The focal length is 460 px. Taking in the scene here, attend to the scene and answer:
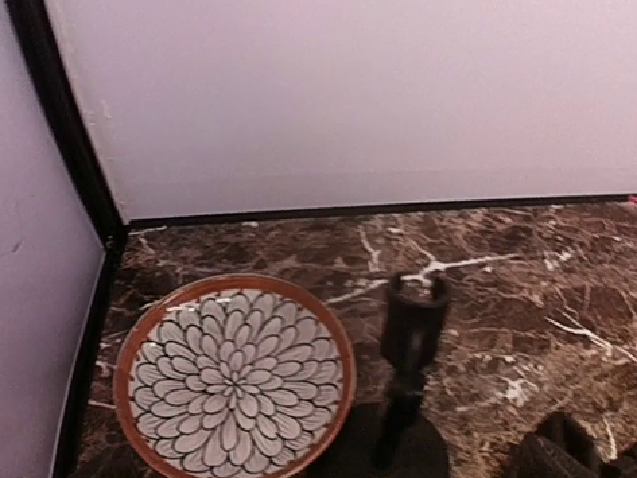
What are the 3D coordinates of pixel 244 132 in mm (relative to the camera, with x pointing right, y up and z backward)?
(-81, 117, -495)

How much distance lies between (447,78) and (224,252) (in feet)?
1.01

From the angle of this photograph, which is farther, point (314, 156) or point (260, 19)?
point (314, 156)

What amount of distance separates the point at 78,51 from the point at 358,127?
0.31m

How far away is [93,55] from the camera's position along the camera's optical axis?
0.41 meters

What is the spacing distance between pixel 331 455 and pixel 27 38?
47.1 centimetres

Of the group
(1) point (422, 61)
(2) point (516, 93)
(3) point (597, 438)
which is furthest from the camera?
(2) point (516, 93)

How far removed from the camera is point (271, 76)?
448mm

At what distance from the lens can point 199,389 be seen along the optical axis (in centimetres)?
38.4

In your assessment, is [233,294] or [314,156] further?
[314,156]

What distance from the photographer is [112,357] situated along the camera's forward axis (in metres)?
0.41

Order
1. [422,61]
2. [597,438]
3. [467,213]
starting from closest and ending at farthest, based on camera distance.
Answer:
[597,438] → [422,61] → [467,213]

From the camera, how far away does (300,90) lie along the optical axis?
462 millimetres

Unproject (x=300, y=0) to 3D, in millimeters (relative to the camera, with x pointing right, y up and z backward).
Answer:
(-16, 222, -393)

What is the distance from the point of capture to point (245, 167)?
52.8cm

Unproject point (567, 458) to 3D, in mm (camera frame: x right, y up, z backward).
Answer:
(51, -45, -77)

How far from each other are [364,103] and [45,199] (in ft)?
1.17

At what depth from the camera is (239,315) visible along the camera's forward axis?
1.423 ft

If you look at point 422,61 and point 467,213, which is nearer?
point 422,61

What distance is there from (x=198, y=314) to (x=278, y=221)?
16.0cm

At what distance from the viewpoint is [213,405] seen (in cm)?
37.3

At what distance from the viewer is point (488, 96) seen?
0.47 m

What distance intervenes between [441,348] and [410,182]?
0.22m
